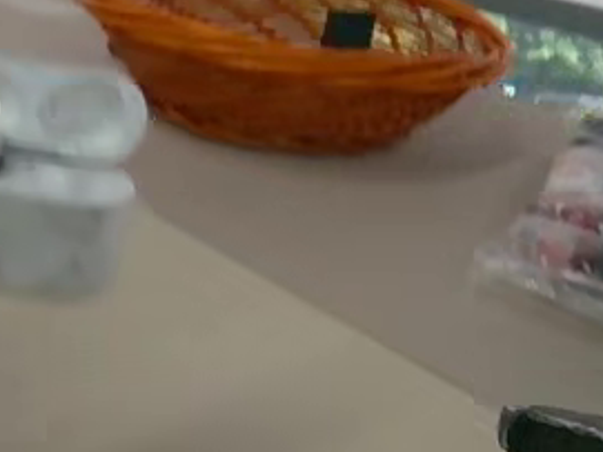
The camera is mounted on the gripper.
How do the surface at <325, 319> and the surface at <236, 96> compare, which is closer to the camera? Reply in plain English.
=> Should be the surface at <325, 319>.
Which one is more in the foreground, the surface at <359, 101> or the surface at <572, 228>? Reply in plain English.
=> Pretty sure it's the surface at <572, 228>.
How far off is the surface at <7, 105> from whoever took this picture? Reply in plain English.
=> About 19.1 centimeters from the camera.
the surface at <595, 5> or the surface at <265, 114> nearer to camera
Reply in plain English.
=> I'd say the surface at <265, 114>.
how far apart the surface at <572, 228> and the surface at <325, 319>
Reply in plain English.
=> Looks like 13.0 centimeters.
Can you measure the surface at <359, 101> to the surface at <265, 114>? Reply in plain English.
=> They're about 4.9 centimeters apart.
